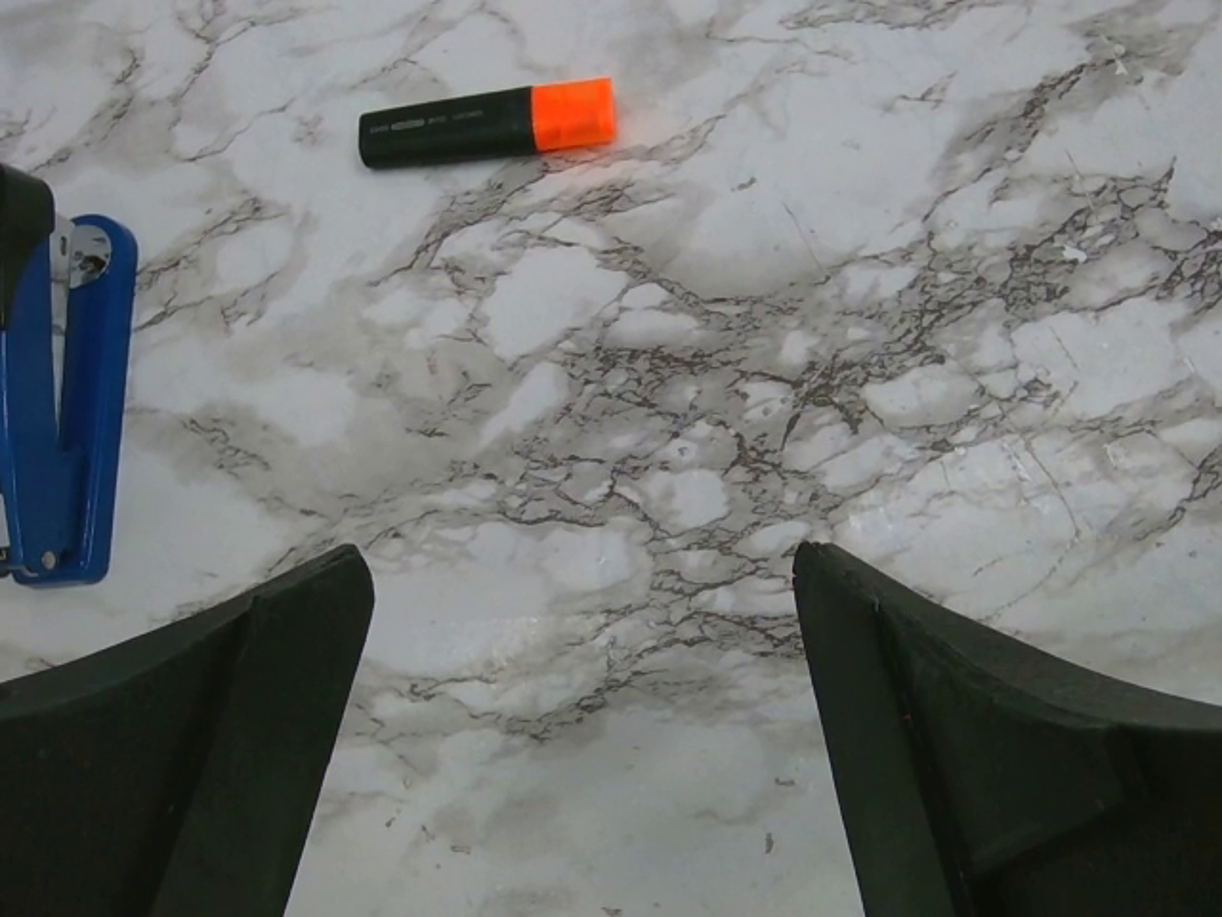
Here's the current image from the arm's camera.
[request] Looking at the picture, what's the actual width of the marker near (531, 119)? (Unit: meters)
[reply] 0.024
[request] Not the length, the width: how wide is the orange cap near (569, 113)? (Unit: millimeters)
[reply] 32
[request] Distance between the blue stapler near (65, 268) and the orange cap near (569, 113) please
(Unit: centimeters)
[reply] 20.6
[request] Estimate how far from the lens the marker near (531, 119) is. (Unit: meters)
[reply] 0.294
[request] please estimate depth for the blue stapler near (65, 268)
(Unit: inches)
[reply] 11.3
